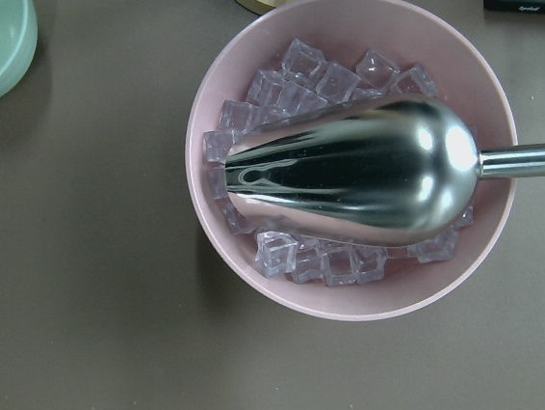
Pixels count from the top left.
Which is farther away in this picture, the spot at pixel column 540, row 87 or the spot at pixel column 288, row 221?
The spot at pixel column 540, row 87

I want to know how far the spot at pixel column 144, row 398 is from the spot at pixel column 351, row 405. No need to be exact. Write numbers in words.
Sixteen centimetres

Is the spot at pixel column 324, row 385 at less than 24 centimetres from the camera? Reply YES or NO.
NO

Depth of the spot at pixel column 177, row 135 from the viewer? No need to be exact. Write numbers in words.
Thirty-seven centimetres

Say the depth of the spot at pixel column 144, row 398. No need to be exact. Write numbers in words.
Thirty-five centimetres

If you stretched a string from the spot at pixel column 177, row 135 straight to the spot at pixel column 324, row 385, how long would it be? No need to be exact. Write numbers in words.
Twenty-three centimetres

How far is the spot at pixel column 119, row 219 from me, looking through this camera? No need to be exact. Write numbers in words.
Thirty-six centimetres

